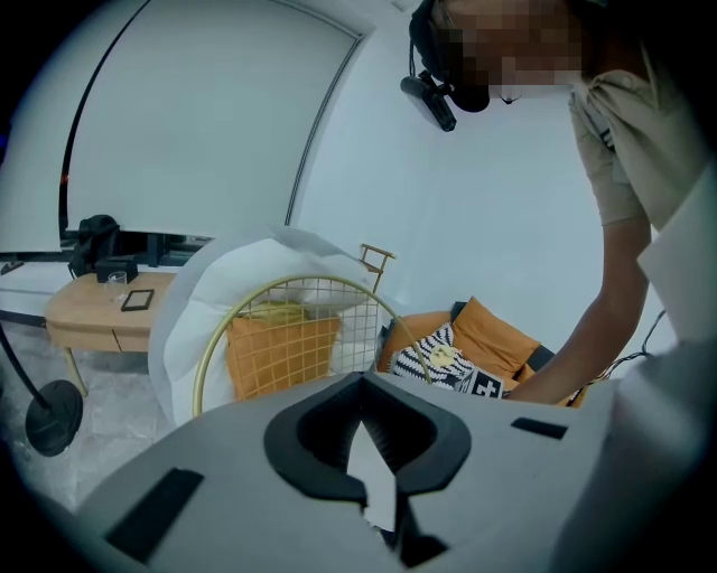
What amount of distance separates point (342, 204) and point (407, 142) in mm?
797

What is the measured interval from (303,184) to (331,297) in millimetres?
847

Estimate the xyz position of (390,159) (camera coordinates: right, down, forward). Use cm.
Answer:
(23.2, -98.0, 111.2)

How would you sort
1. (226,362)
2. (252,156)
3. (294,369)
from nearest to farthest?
1. (226,362)
2. (294,369)
3. (252,156)

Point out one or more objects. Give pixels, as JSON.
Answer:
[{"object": "wooden side table", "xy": [96, 309]}]

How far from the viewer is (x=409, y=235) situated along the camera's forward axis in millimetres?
1516

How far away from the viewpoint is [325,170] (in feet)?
3.058

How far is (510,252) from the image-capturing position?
93.4 centimetres

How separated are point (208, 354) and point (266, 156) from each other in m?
1.199

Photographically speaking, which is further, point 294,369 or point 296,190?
point 296,190

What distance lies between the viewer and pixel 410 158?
118.8 cm

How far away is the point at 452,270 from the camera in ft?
4.172

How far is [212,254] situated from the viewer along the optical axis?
0.338 meters

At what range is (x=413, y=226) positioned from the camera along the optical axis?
1.502 metres

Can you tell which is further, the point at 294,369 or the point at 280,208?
the point at 280,208

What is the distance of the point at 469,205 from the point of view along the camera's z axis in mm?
1130

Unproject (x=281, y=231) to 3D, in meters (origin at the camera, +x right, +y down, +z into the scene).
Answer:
(-0.231, -0.163, 0.459)

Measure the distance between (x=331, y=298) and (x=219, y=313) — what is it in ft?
1.106
